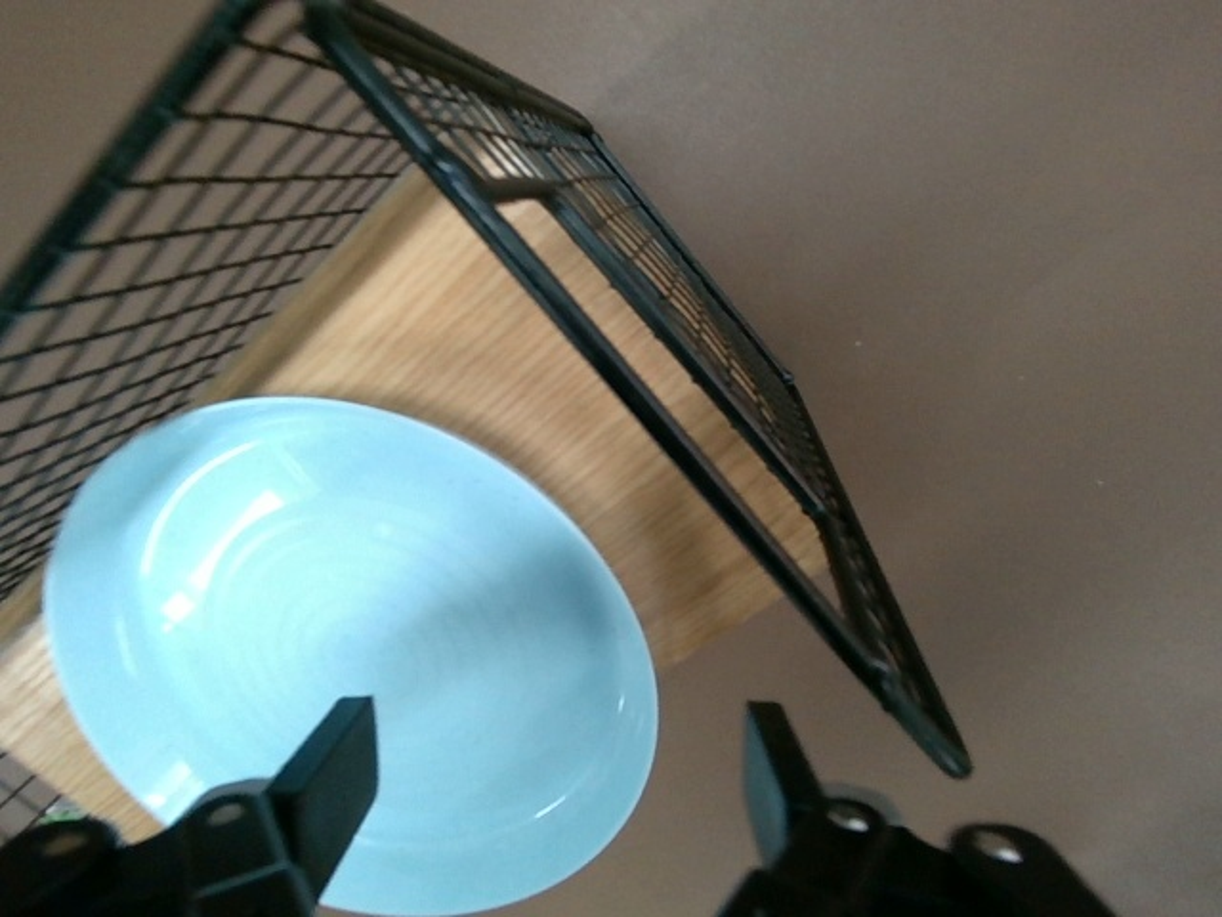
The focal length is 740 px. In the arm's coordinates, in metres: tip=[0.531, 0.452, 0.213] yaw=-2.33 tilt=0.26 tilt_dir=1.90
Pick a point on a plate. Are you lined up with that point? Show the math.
Plate: at (273, 558)
Going straight down, the gripper lands at: (596, 615)
Offset right in the picture ~ -0.097 m
Offset up in the picture ~ 0.011 m
Picture right, in the arm's axes = (cos(yaw), sin(yaw)) = (cos(-2.33), sin(-2.33)) = (-0.688, -0.725)
Picture up, in the arm's axes = (-sin(yaw), cos(yaw)) = (0.725, -0.688)
Move = offset right * picture right + offset up * picture up = -0.097 * (-0.688, -0.725) + 0.011 * (0.725, -0.688) = (0.075, 0.063) m
Target = tip + move = (0.531, 0.452) + (0.075, 0.063) = (0.606, 0.515) m
Length of the move = sqrt(0.075**2 + 0.063**2) = 0.098 m
Lined up (within 0.02 m)? 0.098 >= 0.02, so no
